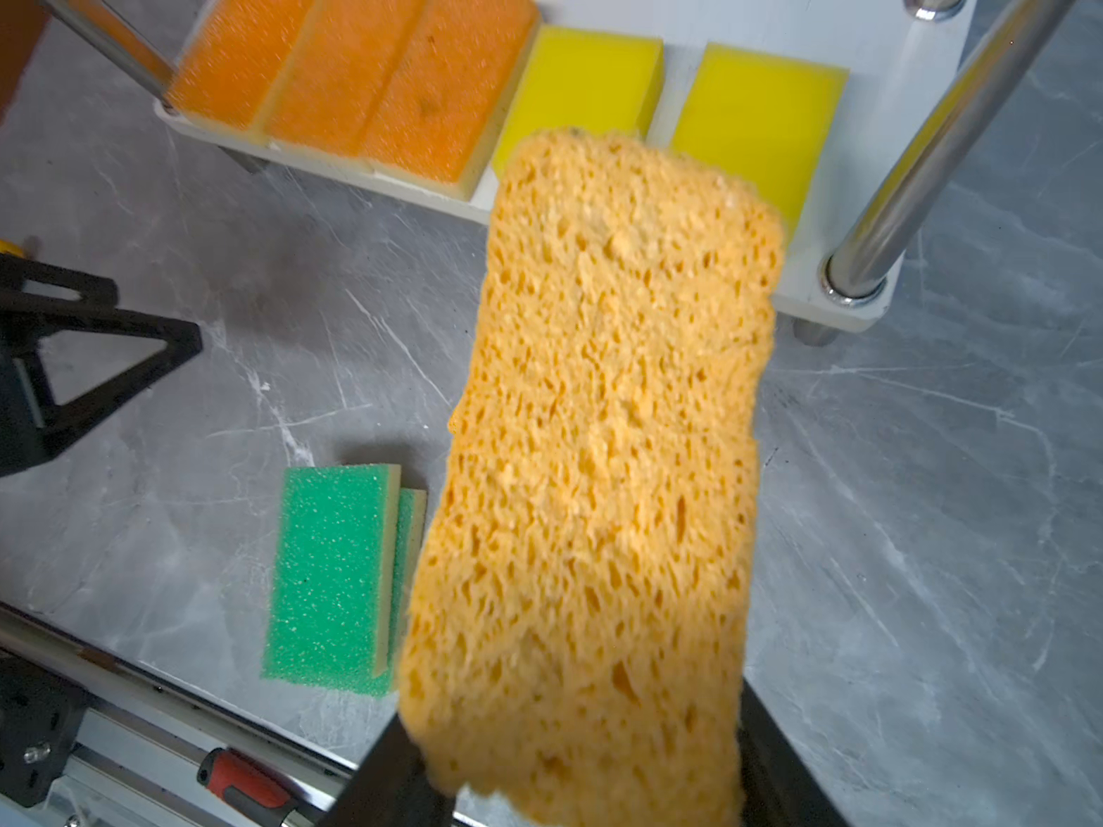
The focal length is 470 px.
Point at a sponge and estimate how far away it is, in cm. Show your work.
Location: (756, 118)
Edges: (686, 103), (821, 149)
Size in pixels = sqrt((821 - 686)^2 + (149 - 103)^2) = 143 px
True size: about 6.8 cm
Distance from the camera = focal length * true size / size in pixels = 470 * 6.8 / 143 = 22.3 cm
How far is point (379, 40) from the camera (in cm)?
29.0
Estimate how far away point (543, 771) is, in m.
0.069
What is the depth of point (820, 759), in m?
0.255
